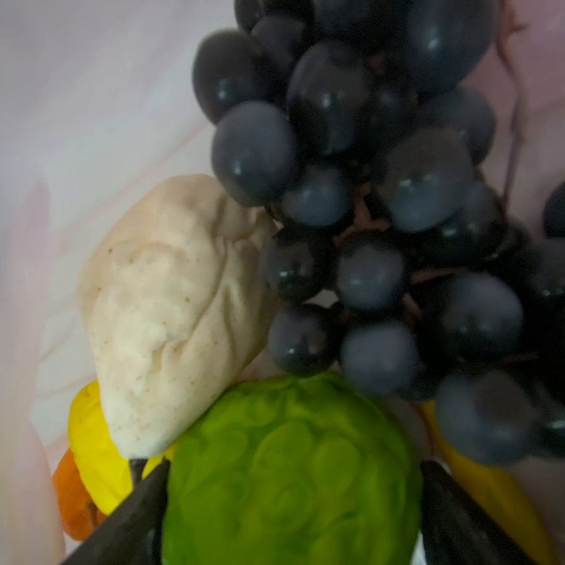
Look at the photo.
**Am I closer to the bumpy green fruit at column 283, row 430 or to the lemon at column 92, row 450?
A: the bumpy green fruit
B: the lemon**
A

